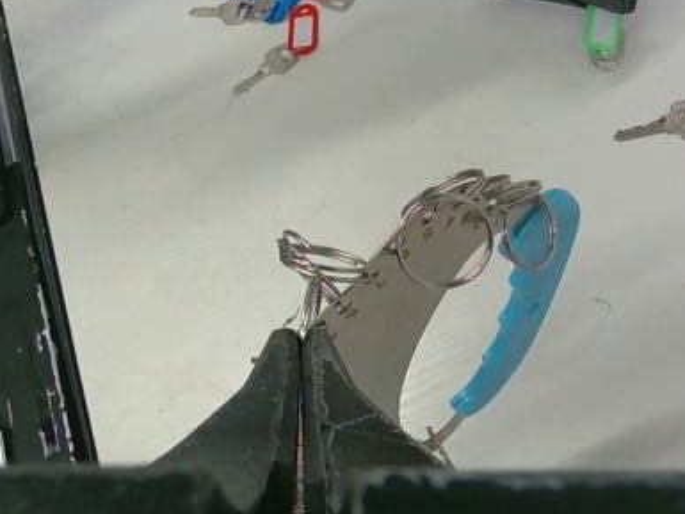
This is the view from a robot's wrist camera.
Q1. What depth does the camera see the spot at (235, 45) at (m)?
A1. 0.525 m

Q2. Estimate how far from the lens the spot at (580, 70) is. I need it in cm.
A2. 44.1 cm

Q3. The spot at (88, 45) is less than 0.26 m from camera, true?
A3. nope

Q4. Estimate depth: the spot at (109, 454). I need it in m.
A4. 0.417 m

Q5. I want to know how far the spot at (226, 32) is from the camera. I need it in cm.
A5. 53.3 cm

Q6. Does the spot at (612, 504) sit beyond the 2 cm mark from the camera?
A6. yep

